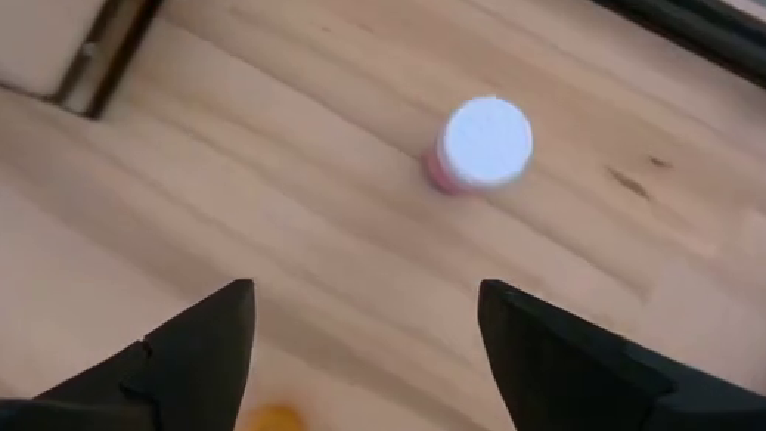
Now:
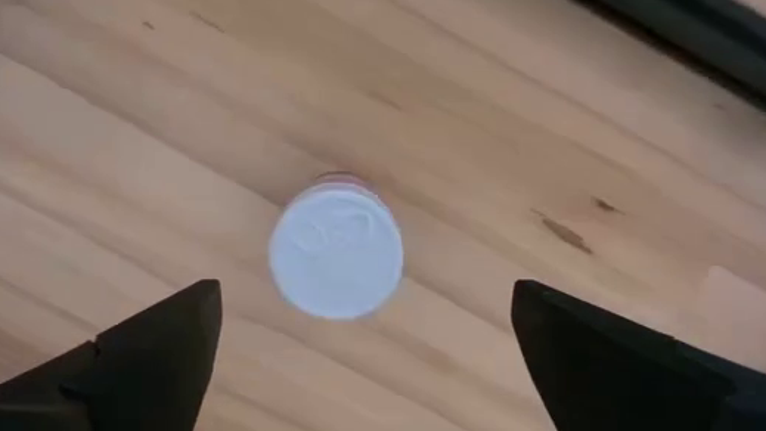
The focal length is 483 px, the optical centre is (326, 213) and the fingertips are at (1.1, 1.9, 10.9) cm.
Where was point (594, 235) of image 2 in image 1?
[651, 185]
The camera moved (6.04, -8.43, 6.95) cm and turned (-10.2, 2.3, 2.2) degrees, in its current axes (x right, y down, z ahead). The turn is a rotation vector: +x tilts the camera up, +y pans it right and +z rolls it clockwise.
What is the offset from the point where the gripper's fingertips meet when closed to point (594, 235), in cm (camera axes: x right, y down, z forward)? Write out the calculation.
In image 1: (651, 185)
Lens distortion: small
With the camera's turn undone = (651, 185) rotated by (10.2, -2.3, -2.2) degrees = (629, 86)
Parallax in y = 86 - 235 = -149 px
Pixels from centre = 86 - 213 = -127 px
Depth = (focal length * move down - pixels from centre * move ahead) / parallax = (483 * (-8.43) - (-127) * 6.95) / (-149) = (-4071.69 - (-882.65)) / (-149) = -3189.04 / (-149) = 21.4 cm
Right of the camera = (x - centre x) * depth / focal length = (594 - 326) * 21.4 / 483 = 11.9 cm
Down from the camera = (y - centre y) * depth / focal length = (235 - 213) * 21.4 / 483 = 1.0 cm
From the fingertips = (right, down, depth) - fingertips = (11.9, 1.0, 21.4) - (1.1, 1.9, 10.9) = (10.8, -0.9, 10.5) cm
If I closed now, would that point be between the fingertips? no
